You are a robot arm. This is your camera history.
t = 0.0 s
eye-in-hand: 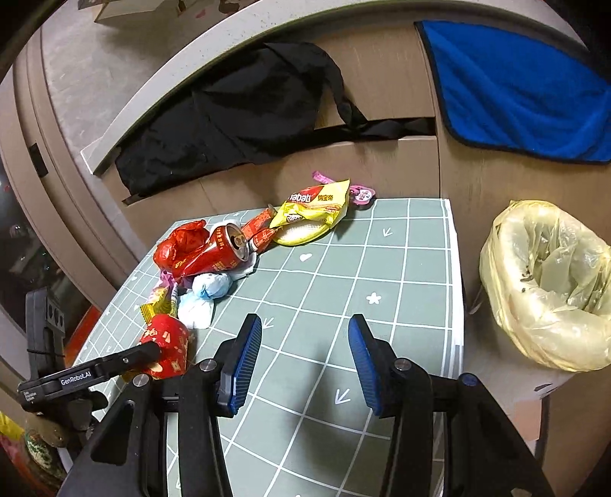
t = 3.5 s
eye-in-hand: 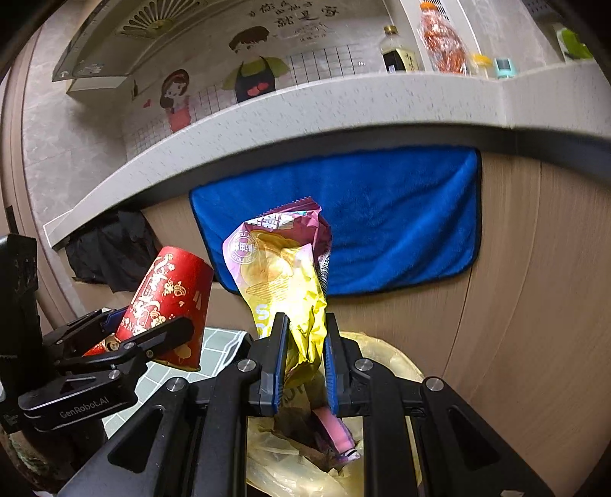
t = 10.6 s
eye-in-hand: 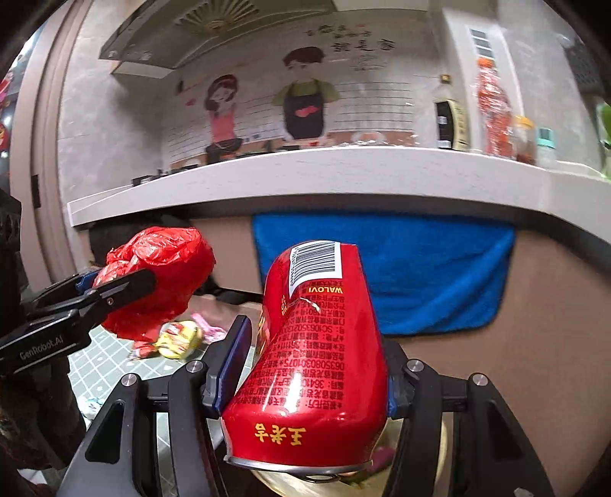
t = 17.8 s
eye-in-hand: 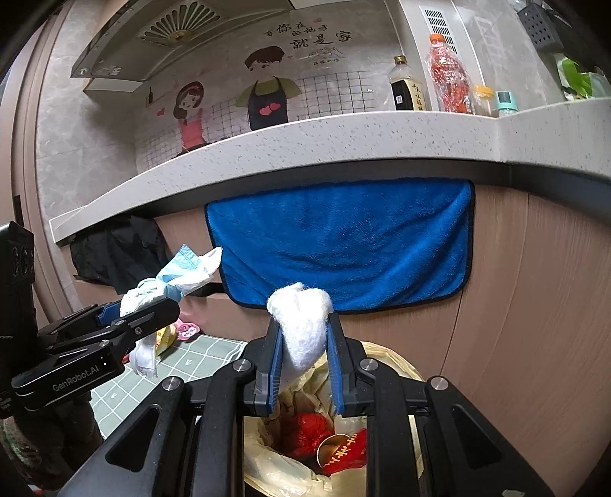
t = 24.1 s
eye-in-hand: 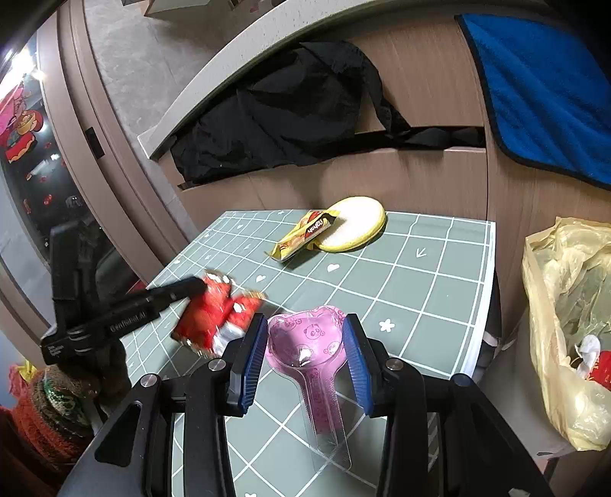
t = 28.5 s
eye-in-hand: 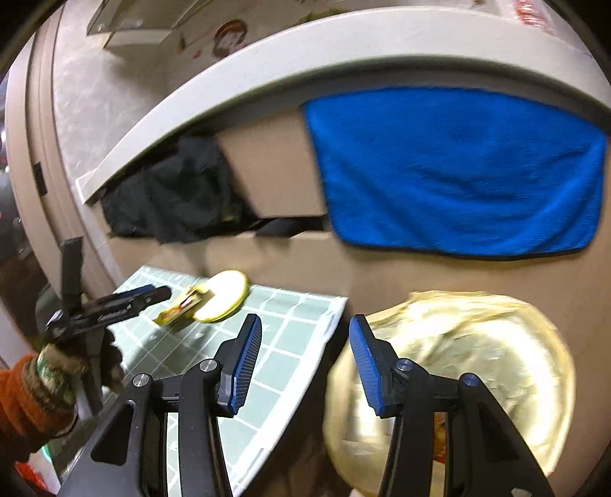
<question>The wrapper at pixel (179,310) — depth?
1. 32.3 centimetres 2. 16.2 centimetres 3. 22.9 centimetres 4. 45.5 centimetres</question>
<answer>1</answer>
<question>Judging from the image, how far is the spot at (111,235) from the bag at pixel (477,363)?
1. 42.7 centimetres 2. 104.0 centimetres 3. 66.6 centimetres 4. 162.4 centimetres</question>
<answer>2</answer>
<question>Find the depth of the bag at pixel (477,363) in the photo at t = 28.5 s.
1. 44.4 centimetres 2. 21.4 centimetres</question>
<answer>2</answer>
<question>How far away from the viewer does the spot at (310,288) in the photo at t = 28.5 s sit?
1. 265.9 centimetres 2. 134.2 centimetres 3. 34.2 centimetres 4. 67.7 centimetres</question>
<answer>3</answer>
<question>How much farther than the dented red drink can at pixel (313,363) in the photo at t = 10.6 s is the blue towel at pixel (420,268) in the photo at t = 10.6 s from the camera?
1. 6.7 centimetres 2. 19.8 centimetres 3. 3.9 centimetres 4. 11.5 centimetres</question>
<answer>2</answer>
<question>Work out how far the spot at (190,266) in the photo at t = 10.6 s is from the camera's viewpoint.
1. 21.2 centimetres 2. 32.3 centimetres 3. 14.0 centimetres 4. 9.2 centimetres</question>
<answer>3</answer>
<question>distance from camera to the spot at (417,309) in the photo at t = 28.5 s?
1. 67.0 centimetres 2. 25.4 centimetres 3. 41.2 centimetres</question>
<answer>2</answer>
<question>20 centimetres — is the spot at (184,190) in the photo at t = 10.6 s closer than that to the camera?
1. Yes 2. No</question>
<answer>2</answer>
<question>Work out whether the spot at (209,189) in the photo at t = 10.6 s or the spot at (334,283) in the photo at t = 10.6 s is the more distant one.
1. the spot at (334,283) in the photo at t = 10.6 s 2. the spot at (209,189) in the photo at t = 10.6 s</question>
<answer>2</answer>
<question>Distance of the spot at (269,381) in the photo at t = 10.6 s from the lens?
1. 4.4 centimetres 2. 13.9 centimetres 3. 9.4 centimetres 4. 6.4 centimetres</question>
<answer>4</answer>
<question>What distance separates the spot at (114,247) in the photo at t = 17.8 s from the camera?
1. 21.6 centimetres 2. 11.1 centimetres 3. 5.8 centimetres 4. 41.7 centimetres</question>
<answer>4</answer>
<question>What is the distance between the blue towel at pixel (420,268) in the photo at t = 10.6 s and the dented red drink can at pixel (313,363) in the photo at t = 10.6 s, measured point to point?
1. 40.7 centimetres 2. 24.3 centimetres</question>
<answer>2</answer>
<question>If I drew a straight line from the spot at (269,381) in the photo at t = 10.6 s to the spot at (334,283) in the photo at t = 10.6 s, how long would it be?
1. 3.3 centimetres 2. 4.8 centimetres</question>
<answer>2</answer>
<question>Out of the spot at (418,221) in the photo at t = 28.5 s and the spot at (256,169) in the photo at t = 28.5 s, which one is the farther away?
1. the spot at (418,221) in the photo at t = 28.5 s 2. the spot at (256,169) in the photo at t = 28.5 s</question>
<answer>2</answer>
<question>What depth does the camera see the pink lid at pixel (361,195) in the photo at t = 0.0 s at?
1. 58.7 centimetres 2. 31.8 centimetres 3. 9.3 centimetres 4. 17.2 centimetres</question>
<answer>2</answer>
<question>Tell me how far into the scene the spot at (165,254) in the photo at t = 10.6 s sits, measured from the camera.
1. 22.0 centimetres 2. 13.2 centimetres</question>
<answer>2</answer>
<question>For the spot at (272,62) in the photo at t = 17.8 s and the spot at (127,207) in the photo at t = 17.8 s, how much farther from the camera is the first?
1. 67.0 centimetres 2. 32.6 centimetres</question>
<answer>2</answer>
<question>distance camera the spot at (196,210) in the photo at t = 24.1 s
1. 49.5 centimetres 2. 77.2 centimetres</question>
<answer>2</answer>
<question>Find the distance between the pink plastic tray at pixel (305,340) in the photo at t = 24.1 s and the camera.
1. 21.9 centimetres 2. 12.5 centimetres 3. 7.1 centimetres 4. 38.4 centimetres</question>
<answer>2</answer>
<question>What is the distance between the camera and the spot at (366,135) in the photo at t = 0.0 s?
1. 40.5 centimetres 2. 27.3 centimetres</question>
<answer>2</answer>
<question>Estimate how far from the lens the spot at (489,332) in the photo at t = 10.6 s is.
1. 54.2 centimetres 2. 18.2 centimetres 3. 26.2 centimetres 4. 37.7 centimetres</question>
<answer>3</answer>
